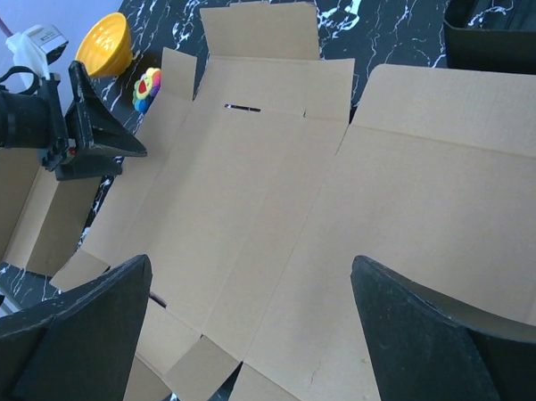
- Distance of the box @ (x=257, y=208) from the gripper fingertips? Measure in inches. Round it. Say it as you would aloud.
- Nine inches
